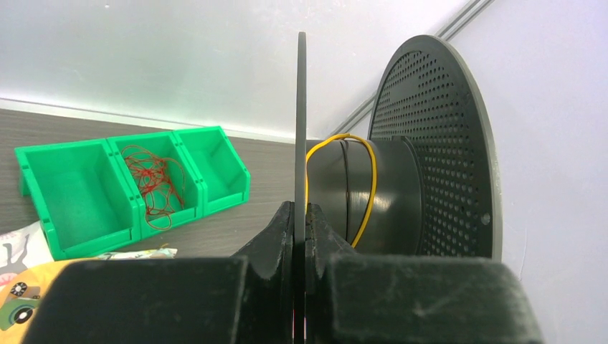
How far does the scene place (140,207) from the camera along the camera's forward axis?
0.505m

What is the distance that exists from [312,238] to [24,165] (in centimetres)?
52.8

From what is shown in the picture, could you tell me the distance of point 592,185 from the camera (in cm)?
59.3

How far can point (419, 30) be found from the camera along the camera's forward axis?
2.583 feet

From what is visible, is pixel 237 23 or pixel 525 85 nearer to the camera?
pixel 237 23

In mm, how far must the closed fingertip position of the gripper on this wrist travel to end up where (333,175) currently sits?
25

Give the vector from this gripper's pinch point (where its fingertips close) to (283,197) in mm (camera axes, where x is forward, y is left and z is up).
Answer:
(676, 51, -45)

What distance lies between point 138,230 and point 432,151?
0.511 metres

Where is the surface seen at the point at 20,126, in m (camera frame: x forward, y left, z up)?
(0.537, 0.496, 0.083)

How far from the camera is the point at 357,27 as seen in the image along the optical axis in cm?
70.7

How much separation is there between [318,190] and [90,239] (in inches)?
20.12

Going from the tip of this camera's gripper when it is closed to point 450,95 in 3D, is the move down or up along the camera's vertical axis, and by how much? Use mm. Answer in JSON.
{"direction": "up", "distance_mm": 51}

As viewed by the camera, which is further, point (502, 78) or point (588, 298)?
point (502, 78)

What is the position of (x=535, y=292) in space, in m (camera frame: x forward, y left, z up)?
(0.651, -0.492, -0.251)

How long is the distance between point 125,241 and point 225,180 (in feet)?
0.865

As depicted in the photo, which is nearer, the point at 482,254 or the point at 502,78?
the point at 482,254

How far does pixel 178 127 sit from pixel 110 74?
19.2cm

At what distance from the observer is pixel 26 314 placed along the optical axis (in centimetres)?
36.3

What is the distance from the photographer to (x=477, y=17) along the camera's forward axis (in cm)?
76.6

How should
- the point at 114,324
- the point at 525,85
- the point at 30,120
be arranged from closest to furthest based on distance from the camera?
the point at 114,324, the point at 30,120, the point at 525,85

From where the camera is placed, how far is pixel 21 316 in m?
0.361

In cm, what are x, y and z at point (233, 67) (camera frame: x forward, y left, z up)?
(68.2, 15.5, 23.4)

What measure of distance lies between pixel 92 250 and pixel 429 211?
508 mm

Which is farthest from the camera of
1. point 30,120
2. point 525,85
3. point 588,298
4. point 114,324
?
point 525,85

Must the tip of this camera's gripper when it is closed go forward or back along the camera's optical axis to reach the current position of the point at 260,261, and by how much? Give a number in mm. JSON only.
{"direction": "back", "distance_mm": 71}

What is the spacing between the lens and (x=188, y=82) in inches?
26.57

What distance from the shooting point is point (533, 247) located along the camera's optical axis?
65.8 cm
